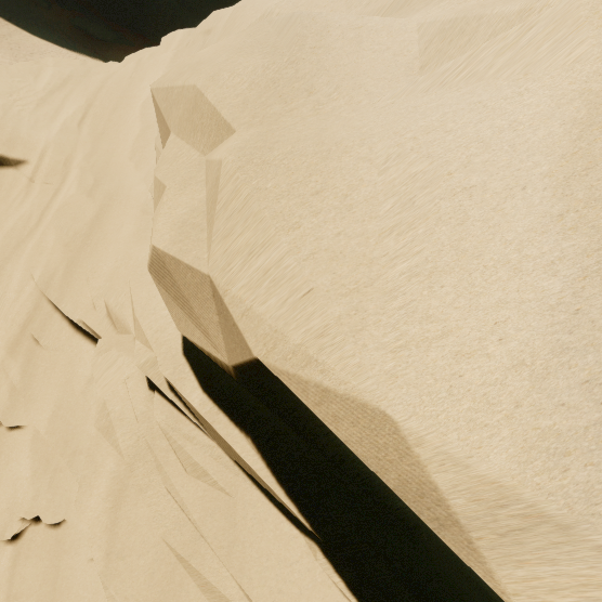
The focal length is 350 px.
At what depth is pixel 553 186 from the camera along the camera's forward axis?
1190 mm

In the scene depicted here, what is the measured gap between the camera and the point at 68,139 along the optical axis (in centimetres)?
1129

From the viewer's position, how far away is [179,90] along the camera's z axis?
10.5 ft

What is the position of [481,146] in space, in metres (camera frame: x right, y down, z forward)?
(0.71, -0.61, 1.33)

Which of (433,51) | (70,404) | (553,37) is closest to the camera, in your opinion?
(553,37)

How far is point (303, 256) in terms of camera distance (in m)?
1.62

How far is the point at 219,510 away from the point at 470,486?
11.0ft

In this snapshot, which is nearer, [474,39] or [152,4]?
[474,39]

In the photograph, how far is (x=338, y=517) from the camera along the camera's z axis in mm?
2911

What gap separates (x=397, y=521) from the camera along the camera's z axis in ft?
6.86

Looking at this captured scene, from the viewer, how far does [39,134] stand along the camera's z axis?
10.9 metres

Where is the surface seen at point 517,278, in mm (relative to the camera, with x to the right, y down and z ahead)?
(746, -77, 1167)

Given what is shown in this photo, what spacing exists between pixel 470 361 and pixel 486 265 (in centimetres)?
35

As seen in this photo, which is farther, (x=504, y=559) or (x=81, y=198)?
(x=81, y=198)

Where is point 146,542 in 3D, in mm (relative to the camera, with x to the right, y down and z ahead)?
(-1786, 2810, 4163)

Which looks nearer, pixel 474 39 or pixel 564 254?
pixel 564 254

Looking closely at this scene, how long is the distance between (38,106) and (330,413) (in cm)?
1492

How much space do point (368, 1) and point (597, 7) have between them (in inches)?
95.9

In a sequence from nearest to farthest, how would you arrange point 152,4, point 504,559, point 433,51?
point 504,559
point 433,51
point 152,4

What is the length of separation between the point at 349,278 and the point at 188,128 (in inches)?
96.4

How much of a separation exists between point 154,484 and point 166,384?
4.31 feet

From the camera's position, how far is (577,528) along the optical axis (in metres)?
0.97

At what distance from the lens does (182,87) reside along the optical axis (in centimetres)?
311
